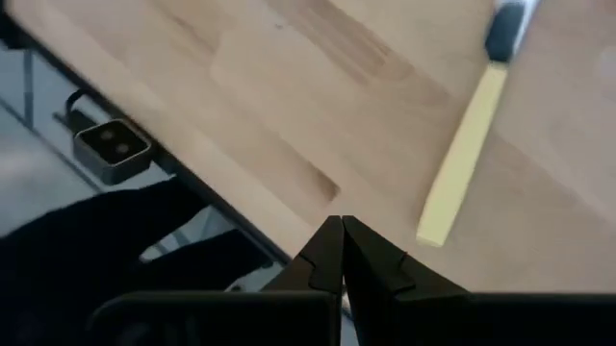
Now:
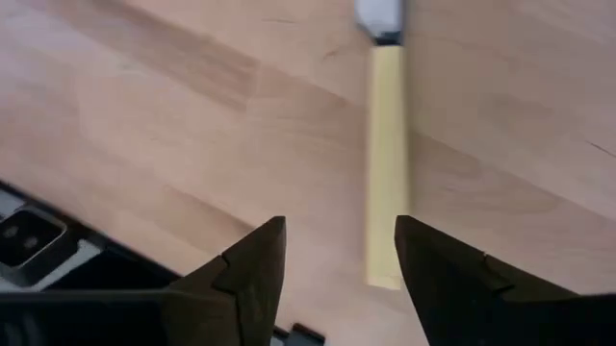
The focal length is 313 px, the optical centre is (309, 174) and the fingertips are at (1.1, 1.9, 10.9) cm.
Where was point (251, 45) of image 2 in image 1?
[395, 39]
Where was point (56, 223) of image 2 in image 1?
[142, 138]
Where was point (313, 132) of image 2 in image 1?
[415, 113]
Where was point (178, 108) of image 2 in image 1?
[310, 70]
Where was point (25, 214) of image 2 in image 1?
[118, 124]
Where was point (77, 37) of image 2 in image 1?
out of view
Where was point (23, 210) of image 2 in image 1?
[118, 120]
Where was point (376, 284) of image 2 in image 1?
[427, 237]
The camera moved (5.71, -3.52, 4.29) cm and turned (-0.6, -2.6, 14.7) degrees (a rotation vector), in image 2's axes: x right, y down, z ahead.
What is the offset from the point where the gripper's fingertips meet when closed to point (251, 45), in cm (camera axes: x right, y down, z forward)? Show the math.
In image 1: (395, 39)
Lens distortion: small
Corrected for the turn = (395, 39) rotated by (0.6, 2.6, -14.7) degrees = (372, 14)
Shift in x = 372 − 251 = 121 px
Pixels from centre = 372 − 309 = 63 px
Depth = (focal length × move right − pixels from centre × move ahead) ÷ shift = (313 × 5.71 − 63 × 4.29) ÷ 121 = (1787.23 − 270.27) ÷ 121 = 1516.96 ÷ 121 = 12.5 cm
Right of the camera = (x − centre x) × depth ÷ focal length = (251 − 309) × 12.5 ÷ 313 = -2.3 cm
Down from the camera = (y − centre y) × depth ÷ focal length = (45 − 174) × 12.5 ÷ 313 = -5.2 cm
Offset = (right, down, depth) − fingertips = (-2.3, -5.2, 12.5) − (1.1, 1.9, 10.9) = (-3.4, -7.1, 1.6) cm
Would closing now pinch that exact spot? no
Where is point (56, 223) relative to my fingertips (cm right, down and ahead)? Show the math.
In image 1: (142, 138)
Lens distortion: small
Corrected for the turn = (142, 138) rotated by (0.6, 2.6, -14.7) degrees = (156, 176)
Shift in x = 156 − 56 = 100 px
Pixels from centre = 156 − 309 = -153 px
Depth = (focal length × move right − pixels from centre × move ahead) ÷ shift = (313 × 5.71 − (-153) × 4.29) ÷ 100 = (1787.23 − (-656.37)) ÷ 100 = 2443.6 ÷ 100 = 24.4 cm
Right of the camera ≈ -20.0 cm
Down from the camera ≈ 3.9 cm
Offset = (right, down, depth) − fingertips = (-20.0, 3.9, 24.4) − (1.1, 1.9, 10.9) = (-21.1, 2.0, 13.5) cm
Would closing now pinch that exact spot? no
